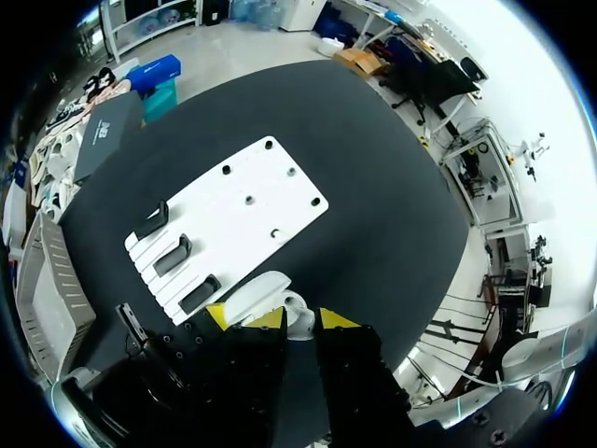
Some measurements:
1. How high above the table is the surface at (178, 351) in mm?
155 mm
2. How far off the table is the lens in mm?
284 mm
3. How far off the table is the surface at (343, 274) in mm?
0 mm
